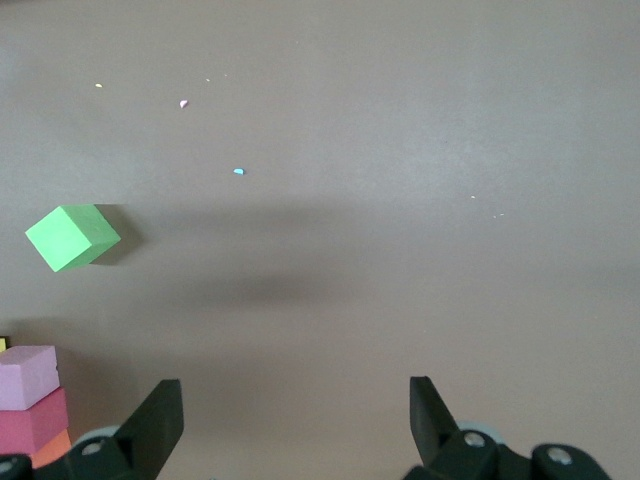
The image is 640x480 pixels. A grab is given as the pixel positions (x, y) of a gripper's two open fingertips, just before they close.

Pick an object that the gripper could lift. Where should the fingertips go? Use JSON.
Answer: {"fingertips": [[65, 201], [95, 264]]}

